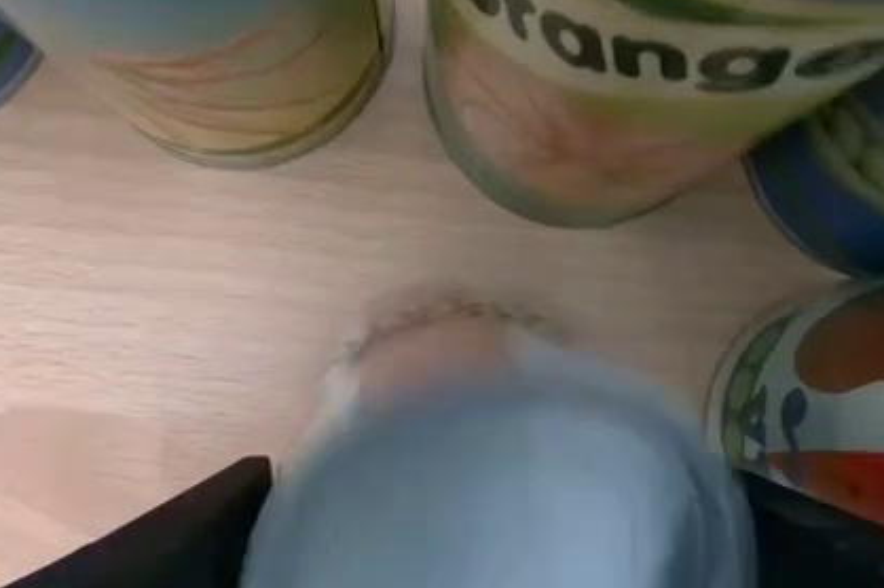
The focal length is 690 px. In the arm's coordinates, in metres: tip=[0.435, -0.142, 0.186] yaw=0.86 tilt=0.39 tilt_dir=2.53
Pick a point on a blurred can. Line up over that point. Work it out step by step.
Blurred can: at (495, 550)
Where the gripper would land: (487, 479)
Offset right in the image ≈ 0.000 m
Offset up in the image ≈ -0.006 m
Image right, in the arm's axes = (cos(yaw), sin(yaw)) = (cos(0.86), sin(0.86)) = (0.652, 0.758)
Image up, in the arm's axes = (-sin(yaw), cos(yaw)) = (-0.758, 0.652)
Move = offset right * image right + offset up * image up = 0.000 * (0.652, 0.758) + (-0.006) * (-0.758, 0.652) = (0.005, -0.004) m
New position = tip + move = (0.435, -0.142) + (0.005, -0.004) = (0.440, -0.146) m
Length of the move = sqrt(0.005^2 + (-0.004)^2) = 0.006 m
Lined up to begin with (within 0.02 m)? 0.006 < 0.02, so yes
